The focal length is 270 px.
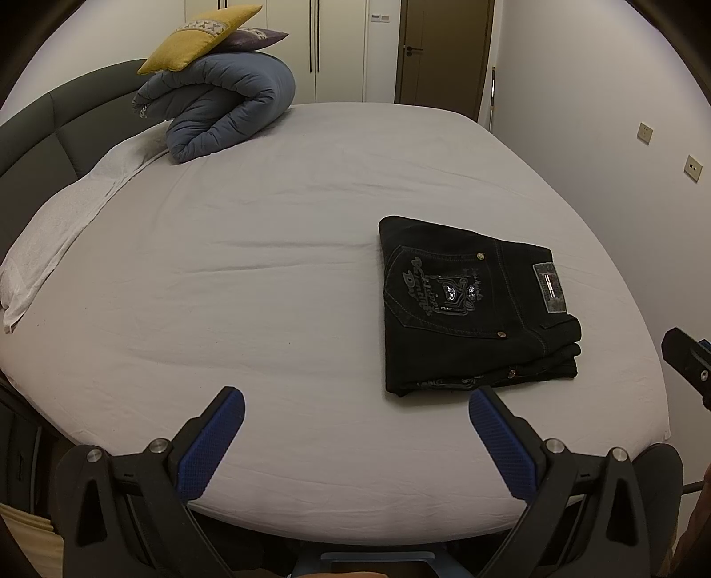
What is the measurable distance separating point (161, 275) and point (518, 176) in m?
0.862

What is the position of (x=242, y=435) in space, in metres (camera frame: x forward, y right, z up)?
(0.209, -0.101, -0.118)

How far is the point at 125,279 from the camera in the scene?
1.192ft

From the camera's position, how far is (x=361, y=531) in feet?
0.516

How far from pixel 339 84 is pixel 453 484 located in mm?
3063

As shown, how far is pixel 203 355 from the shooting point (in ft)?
0.885

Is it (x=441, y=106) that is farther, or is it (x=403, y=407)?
(x=441, y=106)

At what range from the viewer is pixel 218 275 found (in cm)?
35.4

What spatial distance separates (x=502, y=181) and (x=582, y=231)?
23.8cm

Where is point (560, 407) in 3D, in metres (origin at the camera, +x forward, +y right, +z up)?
(0.211, 0.214, -0.109)

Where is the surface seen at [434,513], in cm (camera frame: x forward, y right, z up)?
(16.5, 6.3, -16.8)

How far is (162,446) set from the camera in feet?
0.199

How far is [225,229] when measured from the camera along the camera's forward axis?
0.428 meters

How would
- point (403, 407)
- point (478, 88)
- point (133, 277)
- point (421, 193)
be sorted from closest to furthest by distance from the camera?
point (403, 407) → point (133, 277) → point (421, 193) → point (478, 88)

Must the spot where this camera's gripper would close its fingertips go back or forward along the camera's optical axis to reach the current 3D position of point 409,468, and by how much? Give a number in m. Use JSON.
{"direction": "forward", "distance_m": 0.062}

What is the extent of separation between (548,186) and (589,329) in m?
0.523

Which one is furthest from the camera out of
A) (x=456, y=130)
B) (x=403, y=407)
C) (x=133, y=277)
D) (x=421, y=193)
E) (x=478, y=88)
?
(x=478, y=88)

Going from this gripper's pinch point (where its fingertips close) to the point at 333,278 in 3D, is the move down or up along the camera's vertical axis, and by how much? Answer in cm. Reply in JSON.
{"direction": "up", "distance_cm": 6.7}

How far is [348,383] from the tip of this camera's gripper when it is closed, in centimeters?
12.5

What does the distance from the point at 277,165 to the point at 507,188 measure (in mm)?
569

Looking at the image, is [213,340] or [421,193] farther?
[421,193]

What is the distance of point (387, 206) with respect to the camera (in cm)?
45.8

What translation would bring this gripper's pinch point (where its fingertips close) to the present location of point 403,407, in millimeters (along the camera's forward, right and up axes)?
(100, 43, -58)

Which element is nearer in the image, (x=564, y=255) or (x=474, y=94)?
(x=564, y=255)

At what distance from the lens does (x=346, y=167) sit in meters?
0.578

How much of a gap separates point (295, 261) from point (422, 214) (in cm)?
23.4

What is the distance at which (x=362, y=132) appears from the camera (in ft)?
2.601
